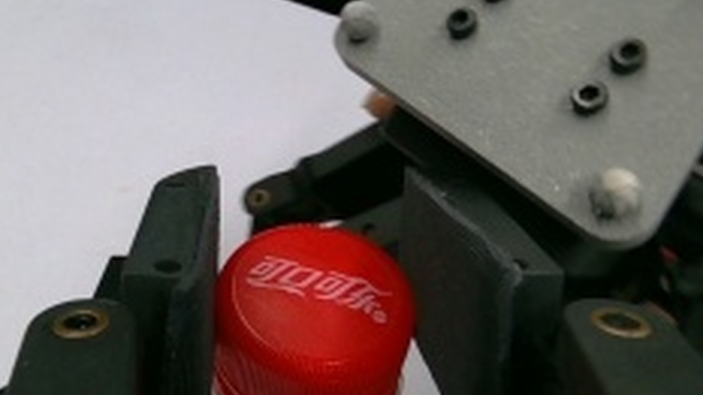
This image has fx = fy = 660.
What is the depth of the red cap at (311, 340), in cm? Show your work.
True span ≈ 2.7 cm
Opposite edges: (218, 340), (408, 340)
Span in pixels = 408 - 218 = 190 px
Depth = focal length * true span / span in pixels = 660 * 2.7 / 190 = 9.4 cm
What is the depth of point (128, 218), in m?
0.36
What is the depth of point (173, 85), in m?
0.44
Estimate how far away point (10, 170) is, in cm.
37.9
